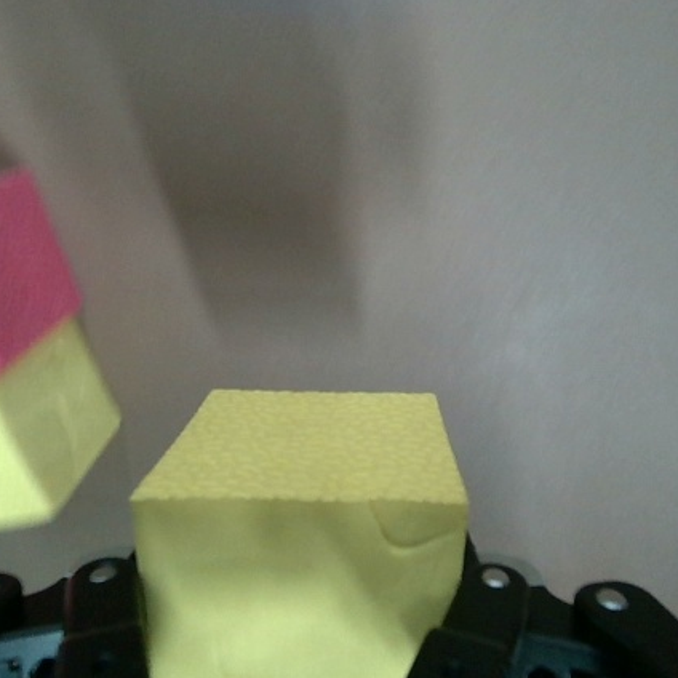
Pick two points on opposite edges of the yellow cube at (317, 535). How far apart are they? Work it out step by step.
Real size ~ 5.8 cm
Edge pixels: (136, 535), (464, 535)
Size in the image = 464 - 136 = 328 px
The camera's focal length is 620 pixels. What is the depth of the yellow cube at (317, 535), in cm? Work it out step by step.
Distance = focal length * real size / size in the image = 620 * 5.8 / 328 = 11.0 cm
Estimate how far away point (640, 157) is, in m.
0.23
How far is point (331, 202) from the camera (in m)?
0.24
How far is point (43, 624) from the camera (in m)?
0.11
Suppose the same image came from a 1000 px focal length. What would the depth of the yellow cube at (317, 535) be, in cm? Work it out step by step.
Distance = focal length * real size / size in the image = 1000 * 5.8 / 328 = 17.7 cm
